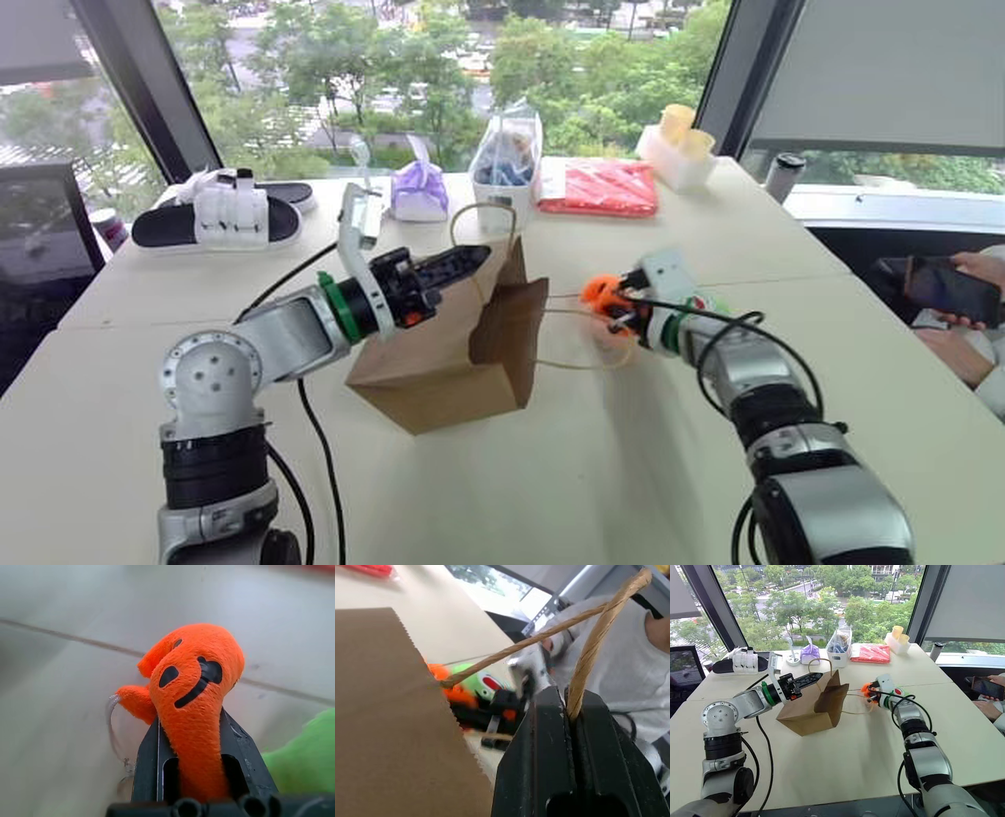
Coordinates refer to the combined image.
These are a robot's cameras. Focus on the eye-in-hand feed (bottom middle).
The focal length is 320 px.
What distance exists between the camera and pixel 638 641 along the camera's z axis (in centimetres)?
86.7

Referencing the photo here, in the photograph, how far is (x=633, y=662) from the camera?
87.2cm

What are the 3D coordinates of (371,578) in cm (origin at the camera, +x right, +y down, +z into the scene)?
(-19.3, -16.7, 47.5)

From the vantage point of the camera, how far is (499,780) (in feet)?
0.209

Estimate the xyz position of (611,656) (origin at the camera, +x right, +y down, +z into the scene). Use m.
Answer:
(0.316, -0.098, 0.890)

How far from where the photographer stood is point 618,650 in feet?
2.901

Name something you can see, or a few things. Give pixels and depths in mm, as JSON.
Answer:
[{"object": "twisted handle", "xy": [597, 636], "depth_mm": 77}]

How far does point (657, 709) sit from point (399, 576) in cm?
74.4

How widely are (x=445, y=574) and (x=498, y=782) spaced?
0.717 meters

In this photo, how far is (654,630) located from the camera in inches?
33.53

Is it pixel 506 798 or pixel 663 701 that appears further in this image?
pixel 663 701

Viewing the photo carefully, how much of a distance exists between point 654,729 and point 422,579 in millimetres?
723

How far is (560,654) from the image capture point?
3.096 ft

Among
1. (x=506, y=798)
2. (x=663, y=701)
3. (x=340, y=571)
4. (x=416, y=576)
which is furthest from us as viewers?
(x=663, y=701)

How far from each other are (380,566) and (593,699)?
0.492 metres

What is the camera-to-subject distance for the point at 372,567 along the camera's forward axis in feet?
1.552

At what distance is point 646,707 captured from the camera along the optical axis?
0.880m
